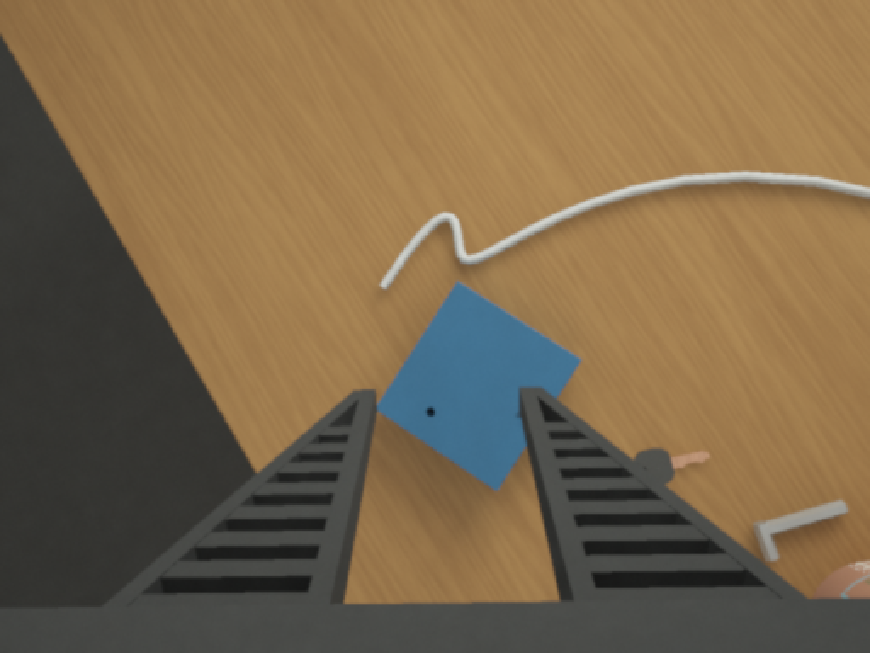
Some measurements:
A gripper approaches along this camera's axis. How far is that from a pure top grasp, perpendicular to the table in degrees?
7
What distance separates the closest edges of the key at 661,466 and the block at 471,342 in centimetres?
6
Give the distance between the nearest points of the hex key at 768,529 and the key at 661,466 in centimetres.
5
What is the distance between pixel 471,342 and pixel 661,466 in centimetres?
14
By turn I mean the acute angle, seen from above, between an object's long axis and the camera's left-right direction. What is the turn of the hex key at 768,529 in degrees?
17
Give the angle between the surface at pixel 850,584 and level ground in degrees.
85
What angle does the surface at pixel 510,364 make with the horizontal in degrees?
0
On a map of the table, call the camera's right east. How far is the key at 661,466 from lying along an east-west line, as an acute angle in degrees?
13
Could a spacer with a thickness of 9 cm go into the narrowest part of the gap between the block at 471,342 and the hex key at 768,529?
yes
